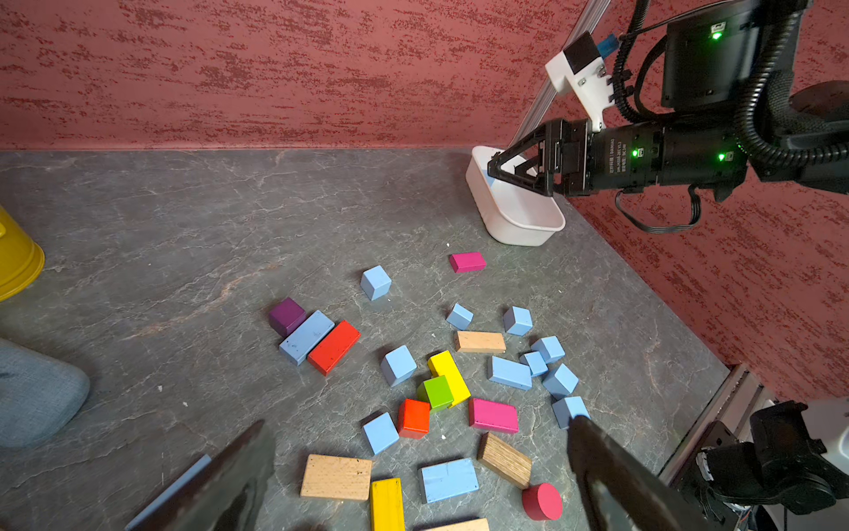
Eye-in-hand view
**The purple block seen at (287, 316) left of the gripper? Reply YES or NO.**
YES

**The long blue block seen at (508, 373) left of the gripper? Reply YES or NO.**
NO

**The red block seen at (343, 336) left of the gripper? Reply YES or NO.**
YES

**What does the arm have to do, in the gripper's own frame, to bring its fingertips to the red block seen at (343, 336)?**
3.8 inches left, 6.1 inches down, 9.0 inches forward

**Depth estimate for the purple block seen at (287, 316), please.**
13.6 inches

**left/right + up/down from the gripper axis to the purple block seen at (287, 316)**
6.1 inches left, 4.7 inches down

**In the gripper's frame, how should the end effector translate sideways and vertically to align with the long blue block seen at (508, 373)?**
4.8 inches right, 8.9 inches down

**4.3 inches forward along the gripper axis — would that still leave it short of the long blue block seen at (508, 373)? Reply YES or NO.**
YES

